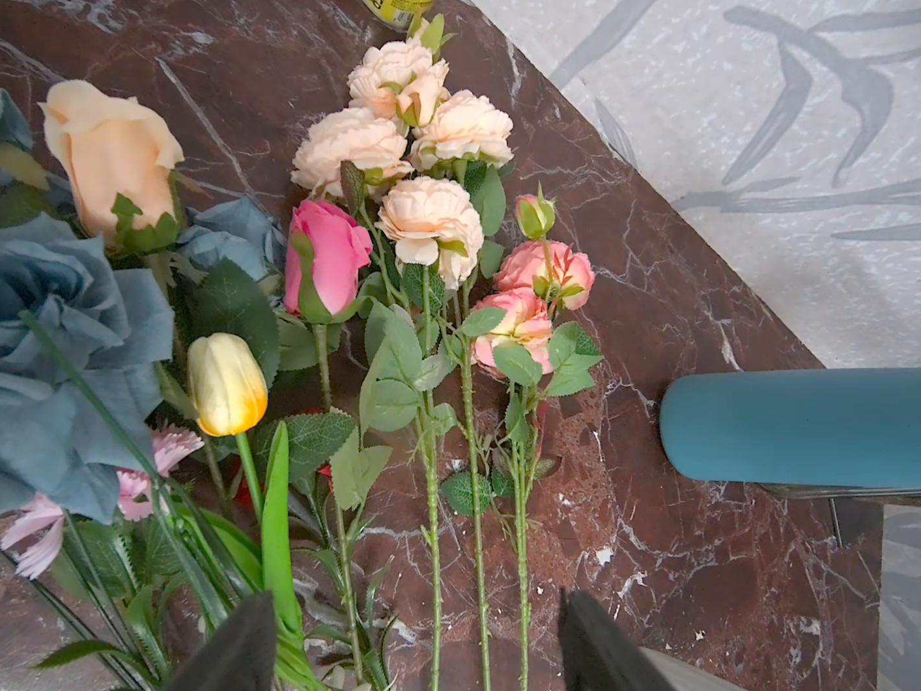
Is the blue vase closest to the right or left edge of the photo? Right
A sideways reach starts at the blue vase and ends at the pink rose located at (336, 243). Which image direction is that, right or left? Left
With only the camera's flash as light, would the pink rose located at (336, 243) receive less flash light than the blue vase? No
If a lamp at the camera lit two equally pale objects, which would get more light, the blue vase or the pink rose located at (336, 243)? The pink rose
